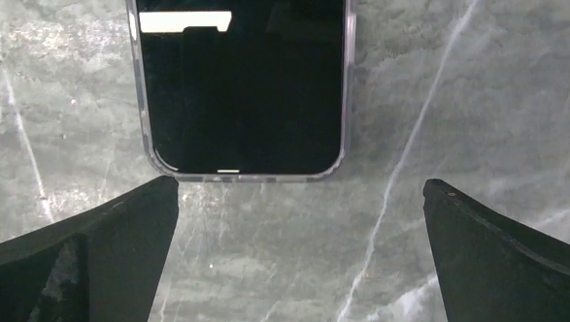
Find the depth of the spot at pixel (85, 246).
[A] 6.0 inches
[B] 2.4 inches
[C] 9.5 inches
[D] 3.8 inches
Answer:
[D]
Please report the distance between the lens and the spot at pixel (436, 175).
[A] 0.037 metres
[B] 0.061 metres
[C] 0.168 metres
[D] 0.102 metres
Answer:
[C]
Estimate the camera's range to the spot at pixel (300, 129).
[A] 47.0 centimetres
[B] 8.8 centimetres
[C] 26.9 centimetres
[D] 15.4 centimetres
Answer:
[D]
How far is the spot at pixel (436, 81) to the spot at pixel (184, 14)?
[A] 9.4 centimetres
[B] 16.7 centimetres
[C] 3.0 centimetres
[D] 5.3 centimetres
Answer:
[A]
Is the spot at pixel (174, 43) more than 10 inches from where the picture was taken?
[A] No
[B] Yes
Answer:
[A]
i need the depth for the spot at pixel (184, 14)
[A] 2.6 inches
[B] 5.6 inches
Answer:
[B]
